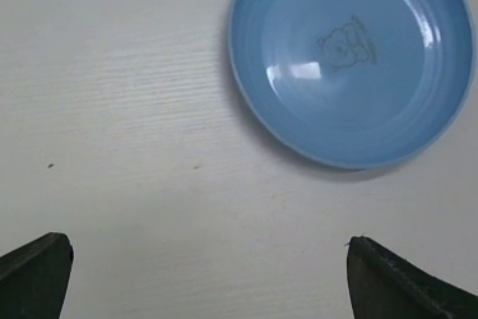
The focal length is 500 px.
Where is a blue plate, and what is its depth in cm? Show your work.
Position in the image: (351, 29)
Opposite edges: (228, 42), (473, 42)
Size in the image = 473 - 228 = 245 px
Actual size ≈ 19.7 cm
Depth = focal length * actual size / size in the image = 500 * 19.7 / 245 = 40.2 cm
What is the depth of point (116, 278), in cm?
37.8
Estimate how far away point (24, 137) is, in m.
0.375
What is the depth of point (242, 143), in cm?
39.4
